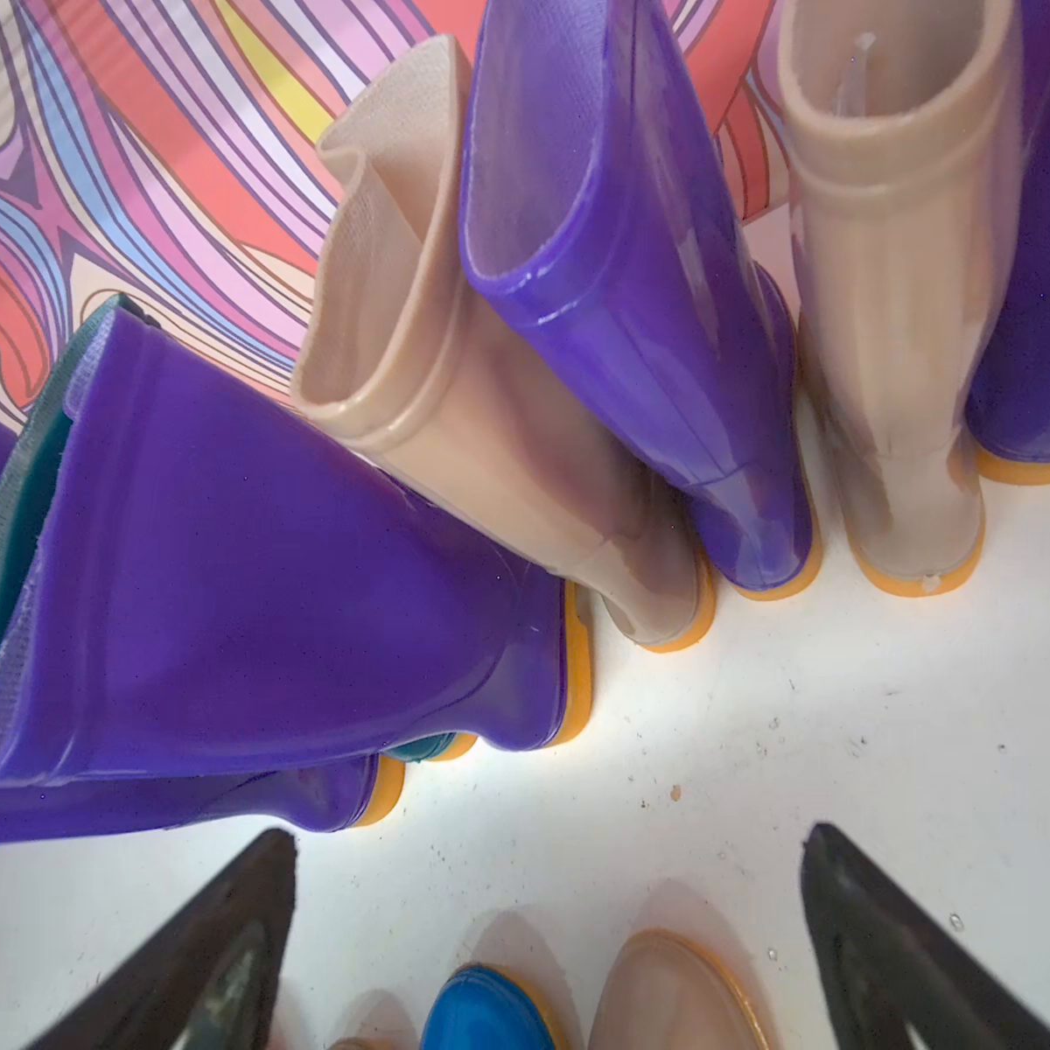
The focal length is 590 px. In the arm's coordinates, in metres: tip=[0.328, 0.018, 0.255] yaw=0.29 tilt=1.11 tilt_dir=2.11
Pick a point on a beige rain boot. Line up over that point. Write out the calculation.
Beige rain boot: pixel (419, 381)
Spot straight below the gripper: (780, 918)
Gap right in the picture ≈ -0.025 m
Gap up in the picture ≈ 0.093 m
Picture right, in the arm's axes = (cos(yaw), sin(yaw)) = (cos(0.29), sin(0.29)) = (0.958, 0.286)
Picture up, in the arm's axes = (-sin(yaw), cos(yaw)) = (-0.286, 0.958)
Move = gap right × picture right + gap up × picture up = -0.025 × (0.958, 0.286) + 0.093 × (-0.286, 0.958) = (-0.051, 0.082) m
New position = tip + move = (0.328, 0.018) + (-0.051, 0.082) = (0.277, 0.100) m
Length of the move = √((-0.051)² + 0.082²) = 0.097 m
Lined up before moving (within 0.02 m)? 0.097 ≥ 0.02, so no
